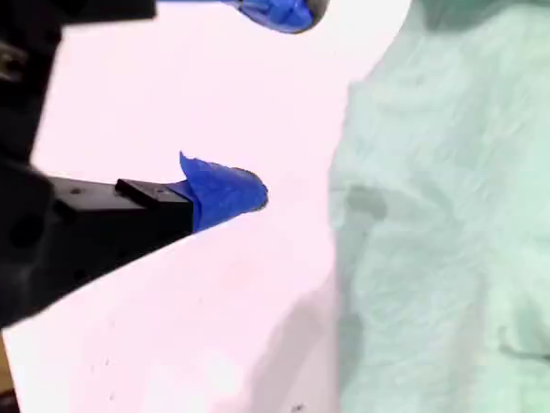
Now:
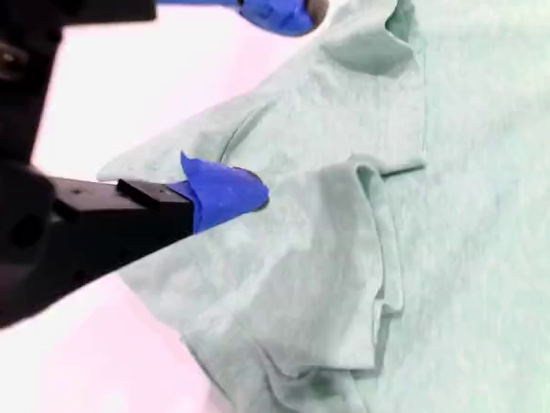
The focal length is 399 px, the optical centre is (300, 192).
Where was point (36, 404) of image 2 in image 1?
[209, 256]
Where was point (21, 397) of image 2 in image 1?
[192, 248]
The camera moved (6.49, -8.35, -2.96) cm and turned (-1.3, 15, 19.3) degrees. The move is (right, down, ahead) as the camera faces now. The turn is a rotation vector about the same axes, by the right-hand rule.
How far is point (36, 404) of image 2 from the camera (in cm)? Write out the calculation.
Same point in image 1: (209, 256)
Lens distortion: too large to triangulate
Depth ≈ 26.9 cm
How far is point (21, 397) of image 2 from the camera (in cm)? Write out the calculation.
Same point in image 1: (192, 248)
Lens distortion: too large to triangulate
Depth ≈ 28.2 cm
